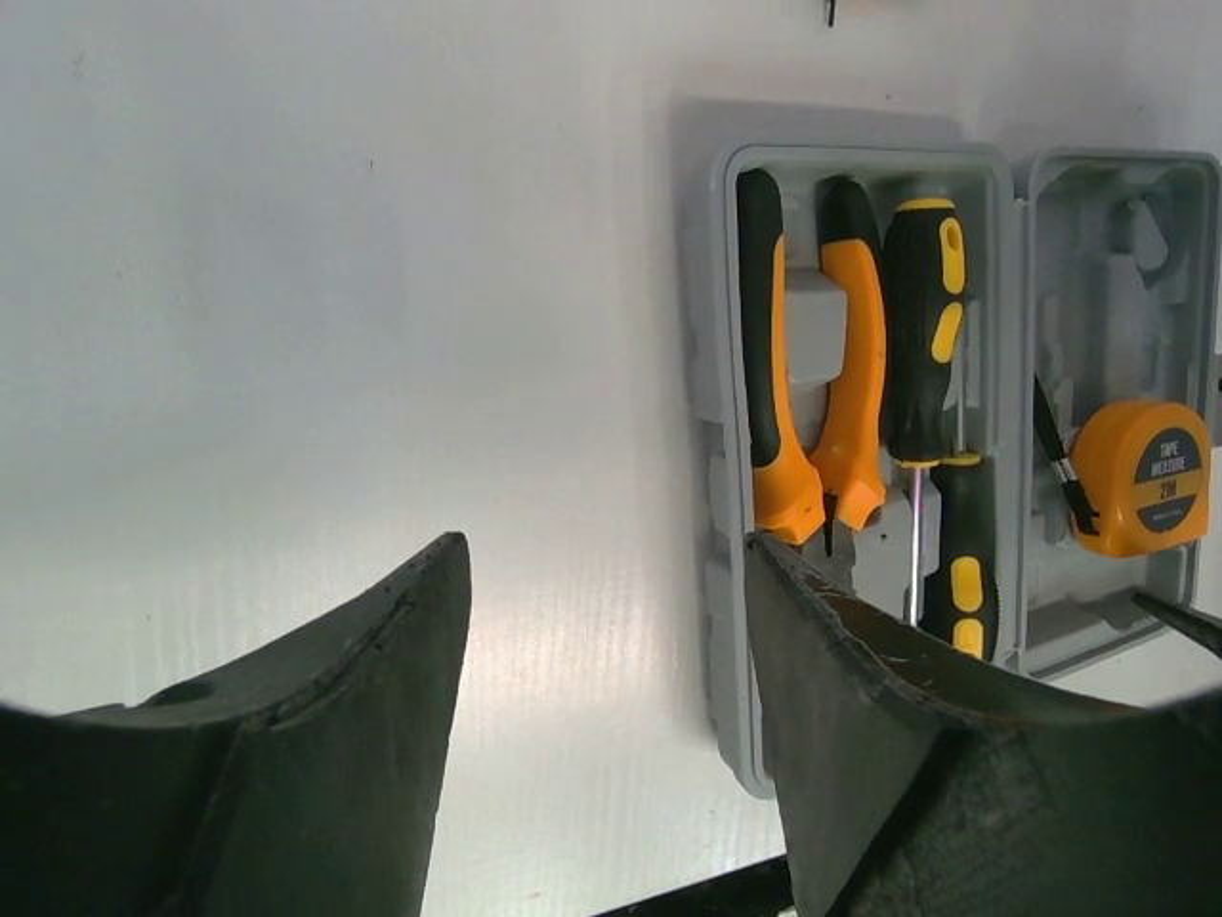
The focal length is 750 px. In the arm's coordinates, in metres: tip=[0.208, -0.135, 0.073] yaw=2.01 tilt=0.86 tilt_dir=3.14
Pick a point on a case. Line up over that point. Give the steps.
Case: pixel (1093, 243)
Spot straight below the gripper: (501, 499)
Error right in the picture ≈ 0.244 m
Error up in the picture ≈ 0.084 m
Picture right, in the arm's axes = (cos(yaw), sin(yaw)) = (cos(2.01), sin(2.01)) = (-0.425, 0.905)
Picture up, in the arm's axes = (-sin(yaw), cos(yaw)) = (-0.905, -0.425)
Move = error right × picture right + error up × picture up = 0.244 × (-0.425, 0.905) + 0.084 × (-0.905, -0.425) = (-0.180, 0.185) m
New position = tip + move = (0.208, -0.135) + (-0.180, 0.185) = (0.028, 0.050) m
Length of the move = √((-0.180)² + 0.185²) = 0.258 m
Lined up before the move (within 0.02 m)? 0.258 ≥ 0.02, so no
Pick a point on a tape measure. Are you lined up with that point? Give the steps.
Tape measure: pixel (1138, 459)
Spot straight below the gripper: (501, 499)
Error right in the picture ≈ 0.230 m
Error up in the picture ≈ 0.001 m
Picture right, in the arm's axes = (cos(yaw), sin(yaw)) = (cos(2.01), sin(2.01)) = (-0.425, 0.905)
Picture up, in the arm's axes = (-sin(yaw), cos(yaw)) = (-0.905, -0.425)
Move = error right × picture right + error up × picture up = 0.230 × (-0.425, 0.905) + 0.001 × (-0.905, -0.425) = (-0.099, 0.208) m
New position = tip + move = (0.208, -0.135) + (-0.099, 0.208) = (0.109, 0.073) m
Length of the move = √((-0.099)² + 0.208²) = 0.230 m
Lined up (within 0.02 m)? 0.230 ≥ 0.02, so no
